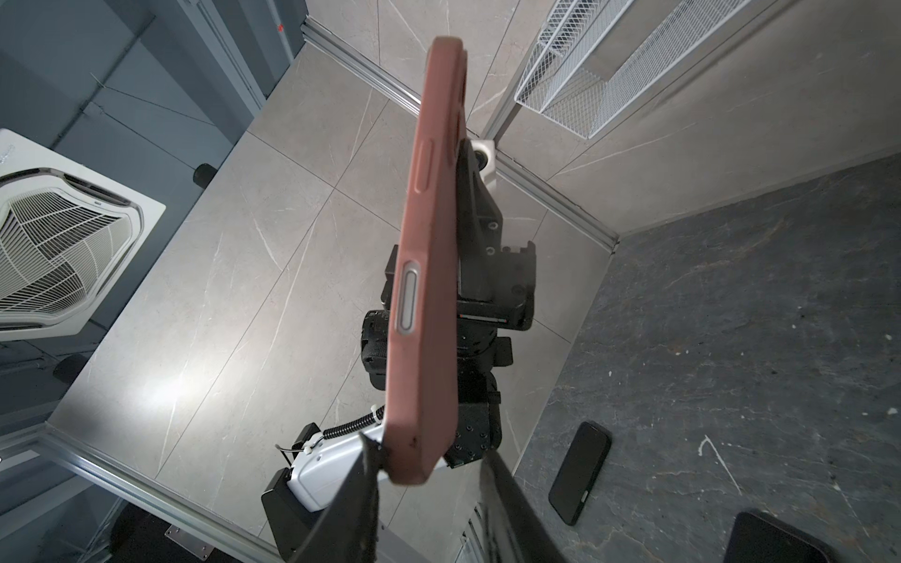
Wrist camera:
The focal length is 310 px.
To hold on to the dark phone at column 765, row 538 with a single half-width crop, which side should I cut away, left or right? Answer in JSON.
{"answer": "left"}
Going by the picture, should the dark phone be shifted right or left to make it less off-centre? Answer in JSON.
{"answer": "left"}
